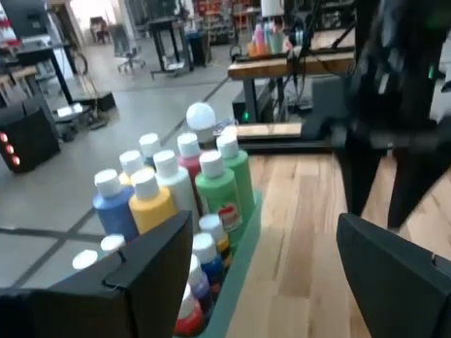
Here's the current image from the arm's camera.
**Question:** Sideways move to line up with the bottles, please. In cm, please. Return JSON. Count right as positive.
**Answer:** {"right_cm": -8.3}

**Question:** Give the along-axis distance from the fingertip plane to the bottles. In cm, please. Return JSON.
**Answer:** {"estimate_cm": 26.6}

